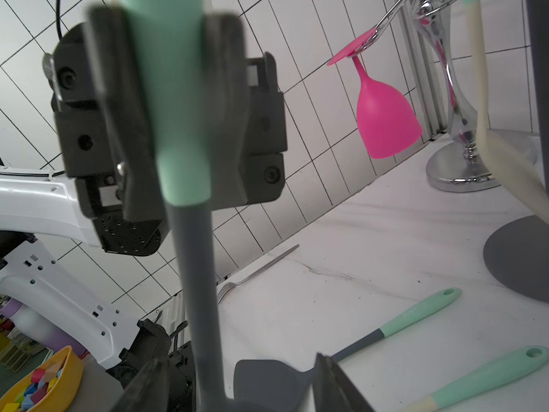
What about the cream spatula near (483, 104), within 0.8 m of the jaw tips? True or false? true
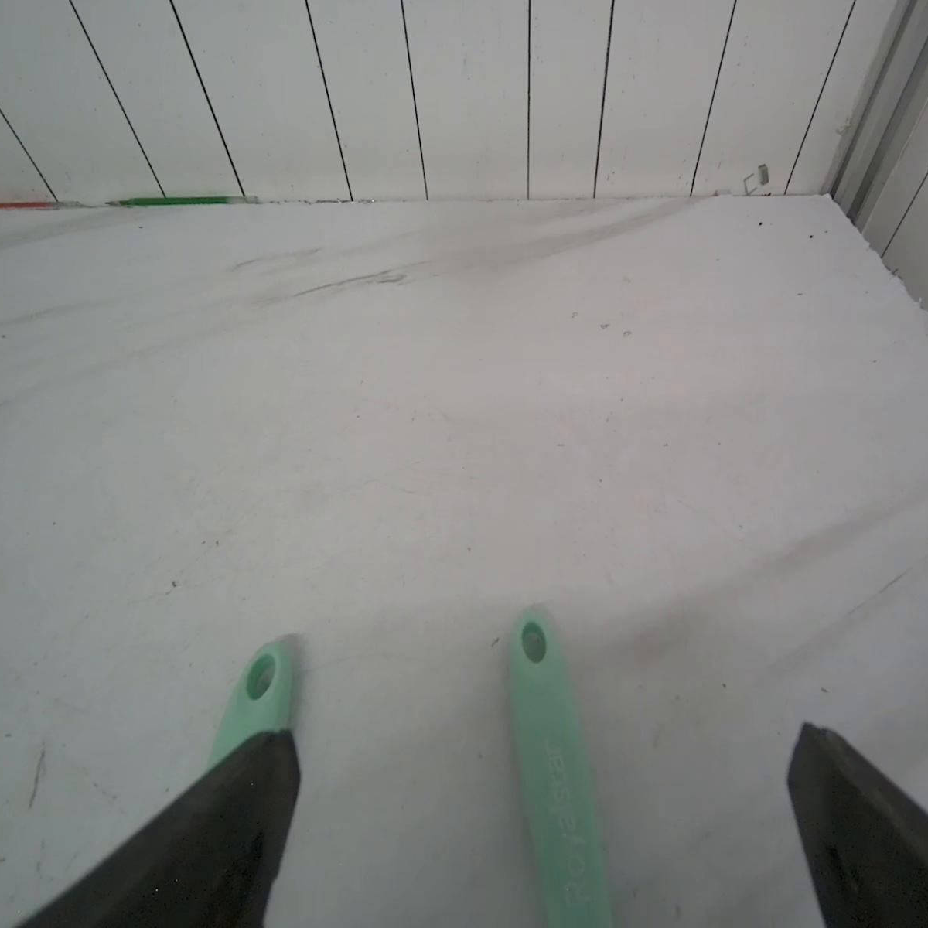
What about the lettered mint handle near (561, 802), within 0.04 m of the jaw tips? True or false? false
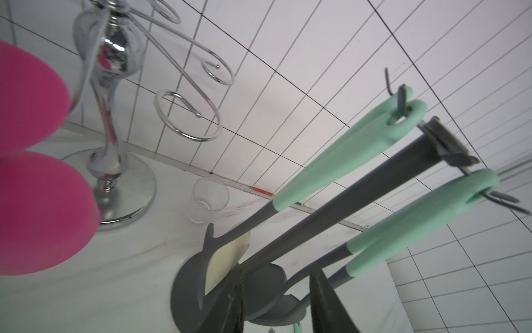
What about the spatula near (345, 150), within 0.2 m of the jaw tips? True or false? true
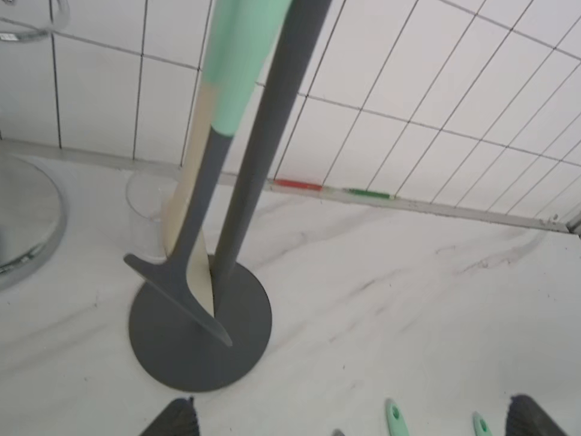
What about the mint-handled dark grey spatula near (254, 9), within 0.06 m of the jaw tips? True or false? false
